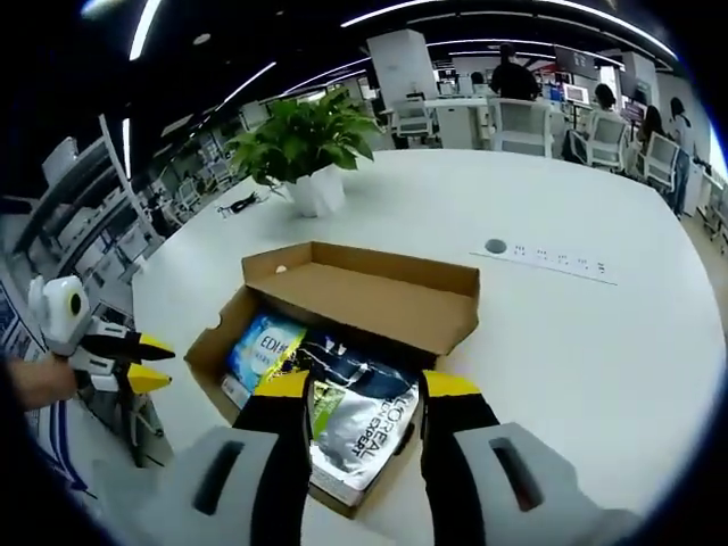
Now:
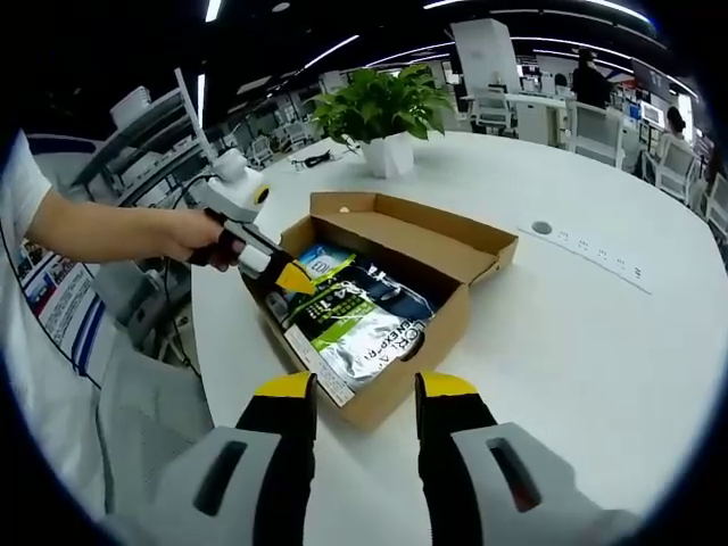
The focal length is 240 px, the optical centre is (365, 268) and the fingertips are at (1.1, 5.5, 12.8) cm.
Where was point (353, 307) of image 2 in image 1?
[321, 397]
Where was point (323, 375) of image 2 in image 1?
[316, 477]
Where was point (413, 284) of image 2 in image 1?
[380, 356]
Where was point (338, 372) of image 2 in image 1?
[330, 472]
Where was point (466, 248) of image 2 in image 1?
[425, 292]
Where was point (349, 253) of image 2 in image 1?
[298, 325]
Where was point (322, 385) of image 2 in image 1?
[318, 486]
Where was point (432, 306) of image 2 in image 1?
[407, 378]
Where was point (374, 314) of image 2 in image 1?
[347, 400]
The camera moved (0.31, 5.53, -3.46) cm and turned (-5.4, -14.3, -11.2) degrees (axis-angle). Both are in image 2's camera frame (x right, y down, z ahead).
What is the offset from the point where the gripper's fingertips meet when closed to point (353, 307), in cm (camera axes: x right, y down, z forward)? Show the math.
In image 1: (321, 397)
Lens distortion: too large to triangulate
Depth: about 25.5 cm
Right of the camera = (x - centre x) * depth / focal length = (353 - 365) * 25.5 / 240 = -1.3 cm
Down from the camera = (y - centre y) * depth / focal length = (307 - 268) * 25.5 / 240 = 4.1 cm
From the fingertips = (right, down, depth) - fingertips = (-1.3, 4.1, 25.5) - (1.1, 5.5, 12.8) = (-2.4, -1.4, 12.7) cm
Between the fingers? no
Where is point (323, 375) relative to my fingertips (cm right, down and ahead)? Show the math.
In image 1: (316, 477)
Lens distortion: too large to triangulate
Depth: about 20.0 cm
Right of the camera: about -3.8 cm
Down from the camera: about 9.7 cm
From the fingertips = (right, down, depth) - fingertips = (-3.8, 9.7, 20.0) - (1.1, 5.5, 12.8) = (-4.9, 4.2, 7.2) cm
Between the fingers? no
